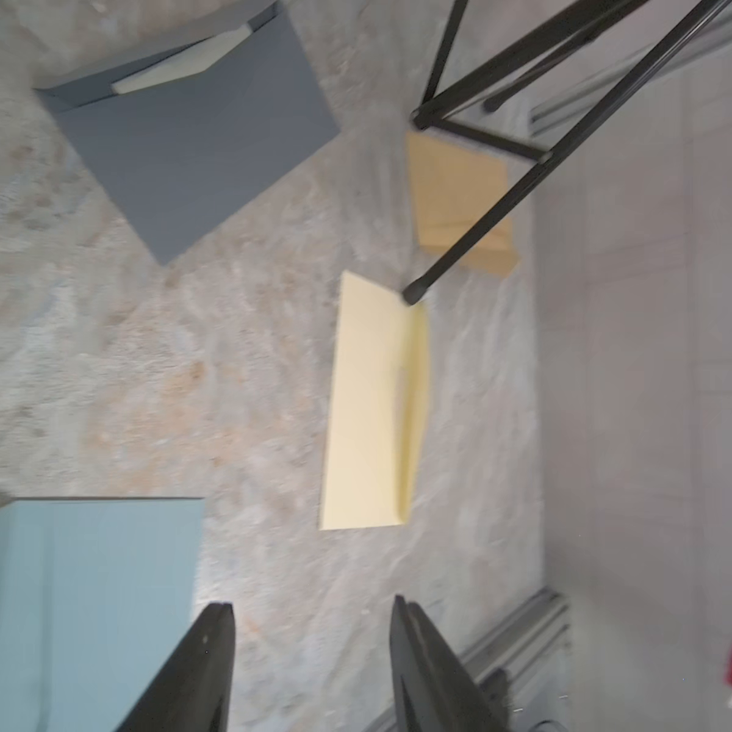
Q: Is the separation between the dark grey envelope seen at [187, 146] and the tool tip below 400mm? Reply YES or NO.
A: YES
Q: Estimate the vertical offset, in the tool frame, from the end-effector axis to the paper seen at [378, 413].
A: 4.5in down
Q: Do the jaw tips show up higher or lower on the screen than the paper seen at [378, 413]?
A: Lower
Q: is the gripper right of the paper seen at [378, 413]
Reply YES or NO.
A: NO
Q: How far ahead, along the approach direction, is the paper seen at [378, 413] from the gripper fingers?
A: Around 11.0in
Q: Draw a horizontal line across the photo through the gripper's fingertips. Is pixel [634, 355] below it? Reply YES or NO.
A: NO
